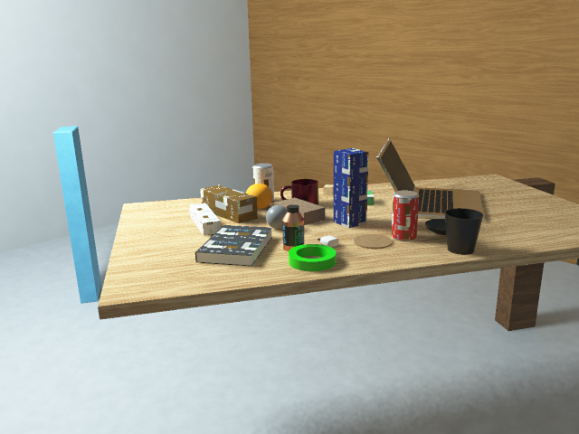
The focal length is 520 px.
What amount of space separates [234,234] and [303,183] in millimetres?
429

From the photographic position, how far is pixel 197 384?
2.18 m

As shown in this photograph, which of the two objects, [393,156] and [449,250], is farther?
[393,156]

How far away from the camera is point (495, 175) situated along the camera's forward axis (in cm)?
200.3

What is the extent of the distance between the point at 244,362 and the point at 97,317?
3.032 ft

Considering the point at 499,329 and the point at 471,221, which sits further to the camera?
the point at 499,329

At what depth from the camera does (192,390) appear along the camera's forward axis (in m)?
2.15

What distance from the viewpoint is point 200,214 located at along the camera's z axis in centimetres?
148.0

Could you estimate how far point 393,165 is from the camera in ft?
5.34

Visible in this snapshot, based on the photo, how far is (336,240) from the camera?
4.323 ft

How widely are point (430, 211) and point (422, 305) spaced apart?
54.33 inches

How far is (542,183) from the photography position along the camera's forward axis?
2.31 m

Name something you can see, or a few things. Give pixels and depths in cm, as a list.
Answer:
- laptop (428,196): 169.5 cm
- cup (462,230): 122.1 cm
- mug (303,191): 161.8 cm
- coaster (373,241): 133.5 cm

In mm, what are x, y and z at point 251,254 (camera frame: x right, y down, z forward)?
(-89, 87, 1210)

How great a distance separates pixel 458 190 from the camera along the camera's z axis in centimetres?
176.6

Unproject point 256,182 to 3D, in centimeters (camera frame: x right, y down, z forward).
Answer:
(-10.7, -11.3, 168.9)

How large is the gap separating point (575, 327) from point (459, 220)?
5.745 feet

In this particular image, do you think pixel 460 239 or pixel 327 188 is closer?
pixel 460 239
